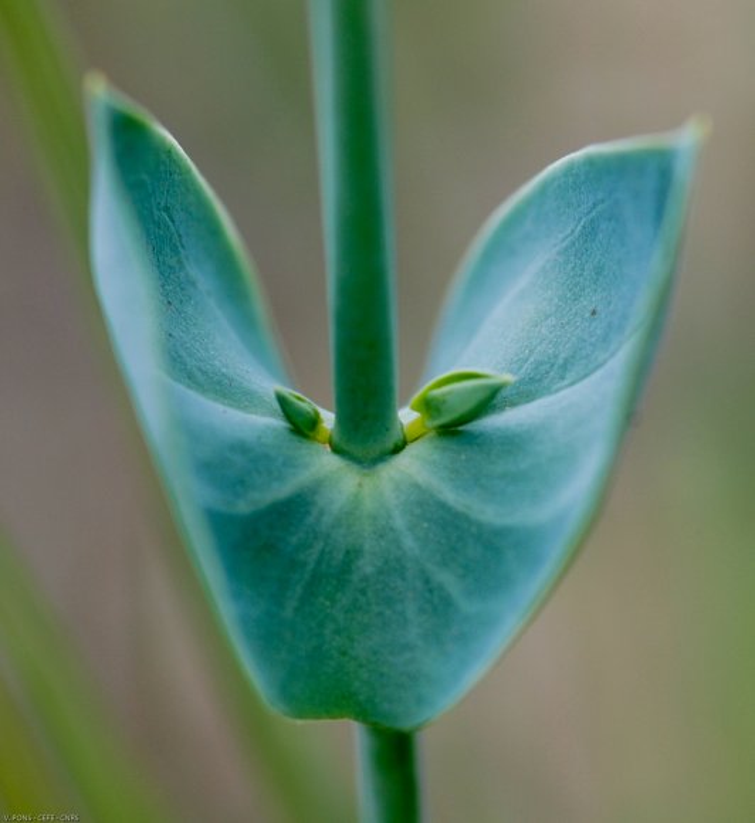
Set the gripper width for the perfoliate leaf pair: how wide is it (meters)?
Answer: 0.021m
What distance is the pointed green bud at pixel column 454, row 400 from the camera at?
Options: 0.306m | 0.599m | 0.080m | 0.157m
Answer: 0.080m
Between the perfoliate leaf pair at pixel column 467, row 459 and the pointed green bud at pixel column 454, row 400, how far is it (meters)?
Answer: 0.003m
